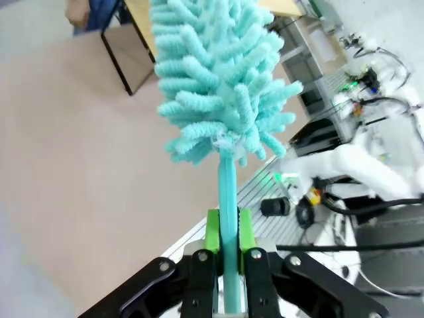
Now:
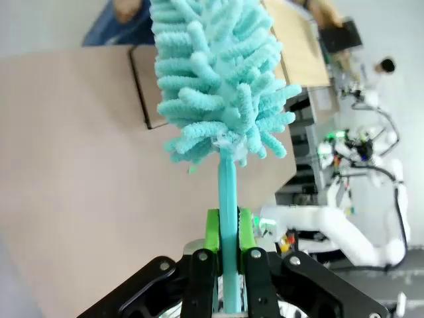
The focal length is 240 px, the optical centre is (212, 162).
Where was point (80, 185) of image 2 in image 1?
[72, 155]
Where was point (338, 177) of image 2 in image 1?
[362, 126]
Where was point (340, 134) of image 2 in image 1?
[353, 84]
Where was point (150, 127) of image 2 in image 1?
[131, 93]
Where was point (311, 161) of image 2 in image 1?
[328, 115]
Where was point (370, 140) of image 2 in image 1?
[372, 71]
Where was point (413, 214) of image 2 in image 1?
out of view
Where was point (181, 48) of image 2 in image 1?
moved
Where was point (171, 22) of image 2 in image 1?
moved
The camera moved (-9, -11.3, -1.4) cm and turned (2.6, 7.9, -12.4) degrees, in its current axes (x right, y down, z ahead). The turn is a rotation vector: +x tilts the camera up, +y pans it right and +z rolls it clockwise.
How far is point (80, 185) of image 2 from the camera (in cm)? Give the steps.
Match in image 1: (72, 155)
Lens distortion: too large to triangulate
Estimated depth ≈ 42.7 cm
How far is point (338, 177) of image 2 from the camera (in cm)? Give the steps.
Match in image 1: (362, 126)
Lens distortion: too large to triangulate
Estimated depth ≈ 232.1 cm
